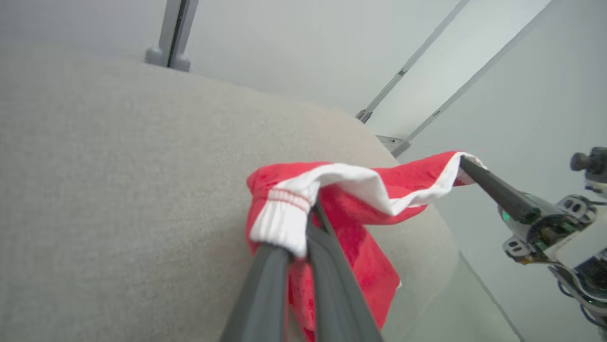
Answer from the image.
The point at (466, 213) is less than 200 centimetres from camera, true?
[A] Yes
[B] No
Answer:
A
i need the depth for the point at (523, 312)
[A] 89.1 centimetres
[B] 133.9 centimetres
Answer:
A
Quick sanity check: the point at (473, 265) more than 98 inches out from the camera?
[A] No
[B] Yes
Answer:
A
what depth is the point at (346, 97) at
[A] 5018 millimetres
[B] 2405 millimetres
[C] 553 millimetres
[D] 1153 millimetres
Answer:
D
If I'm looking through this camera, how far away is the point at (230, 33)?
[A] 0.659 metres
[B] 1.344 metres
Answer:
A
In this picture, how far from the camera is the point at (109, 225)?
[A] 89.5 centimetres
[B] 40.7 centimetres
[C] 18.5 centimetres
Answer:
C
